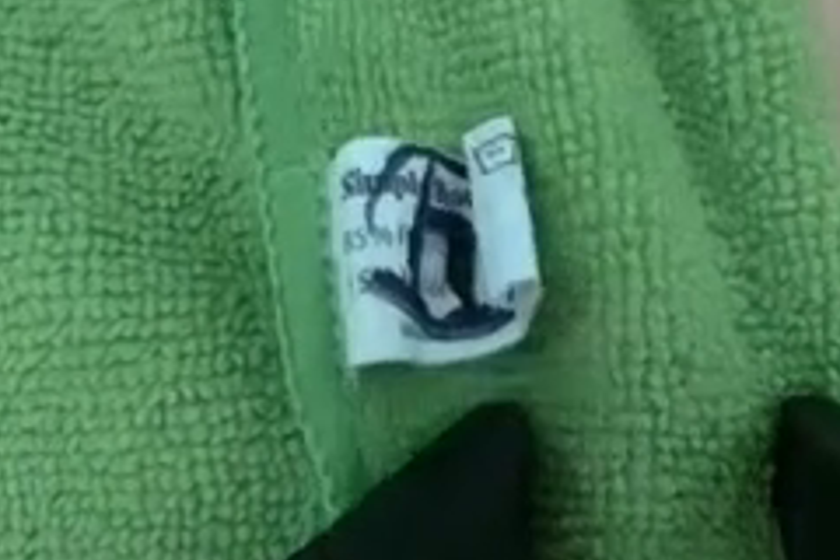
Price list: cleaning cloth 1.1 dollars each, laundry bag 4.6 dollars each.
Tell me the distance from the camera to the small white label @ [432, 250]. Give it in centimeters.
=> 10.3
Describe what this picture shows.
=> A close-up of green, textured, towel-like fabric with a stitched edge running down it. A curled white tag with black print and dark marker strokes is attached to it, and two dark gripper tips show at the bottom.
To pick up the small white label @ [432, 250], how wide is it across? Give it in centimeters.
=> 1.9
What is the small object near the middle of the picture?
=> A white fabric tag
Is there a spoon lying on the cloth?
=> No, there is no spoon in view.
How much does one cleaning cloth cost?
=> 1.1 dollars
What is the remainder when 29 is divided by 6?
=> The remainder is 5.
